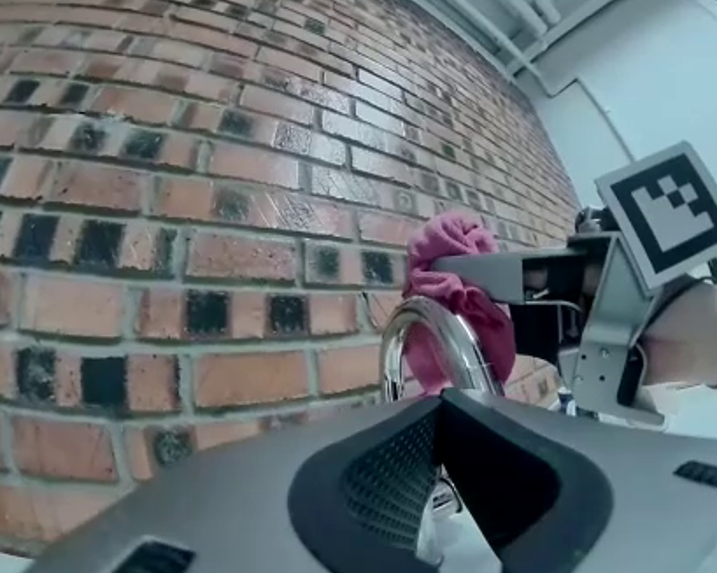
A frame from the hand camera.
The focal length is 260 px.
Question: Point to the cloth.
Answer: (444,240)

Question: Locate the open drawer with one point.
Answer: not in the image

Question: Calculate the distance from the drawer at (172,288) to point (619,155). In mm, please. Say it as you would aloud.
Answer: no drawer visible

